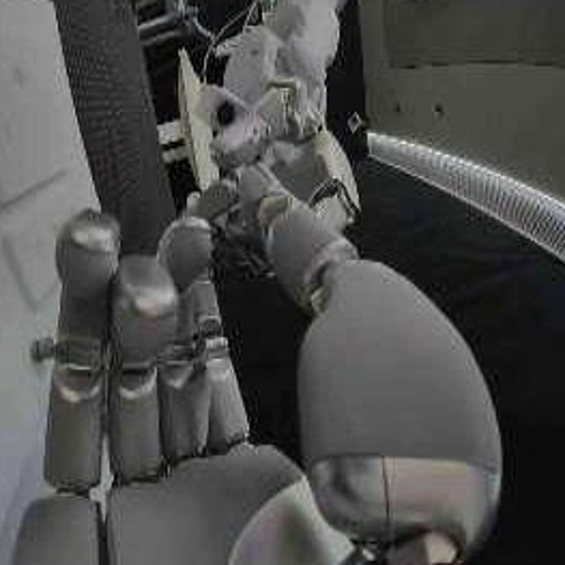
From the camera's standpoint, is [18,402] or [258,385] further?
[258,385]

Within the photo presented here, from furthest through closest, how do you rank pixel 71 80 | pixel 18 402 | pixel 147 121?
pixel 147 121, pixel 71 80, pixel 18 402

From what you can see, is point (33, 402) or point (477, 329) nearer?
point (33, 402)

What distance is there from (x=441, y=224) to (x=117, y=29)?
68.95 inches

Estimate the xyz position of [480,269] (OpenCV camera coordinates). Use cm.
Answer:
(95.1, -4.9, 121.8)

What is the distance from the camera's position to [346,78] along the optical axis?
8.871 feet

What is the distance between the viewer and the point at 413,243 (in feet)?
4.98

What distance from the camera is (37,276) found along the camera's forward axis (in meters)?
0.17

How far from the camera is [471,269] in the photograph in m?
1.24

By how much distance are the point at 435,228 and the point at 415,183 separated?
71.7cm

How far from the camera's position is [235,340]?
1105 mm

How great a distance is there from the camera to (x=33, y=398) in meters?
0.15

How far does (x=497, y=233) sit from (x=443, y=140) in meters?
0.72

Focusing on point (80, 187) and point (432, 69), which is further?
point (432, 69)

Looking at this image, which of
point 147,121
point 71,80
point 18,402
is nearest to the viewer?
point 18,402

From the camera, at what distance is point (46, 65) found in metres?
0.19

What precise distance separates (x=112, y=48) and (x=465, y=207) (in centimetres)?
200.1

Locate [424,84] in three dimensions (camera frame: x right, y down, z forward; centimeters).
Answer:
(108.5, -117.3, 185.2)

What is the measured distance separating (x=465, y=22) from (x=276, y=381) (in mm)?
1909

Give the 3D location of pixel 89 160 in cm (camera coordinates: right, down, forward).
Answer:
(-23.4, -12.2, 29.1)

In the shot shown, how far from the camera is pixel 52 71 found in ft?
0.67

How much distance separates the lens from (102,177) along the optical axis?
12.86 inches

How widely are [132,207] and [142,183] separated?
93 mm
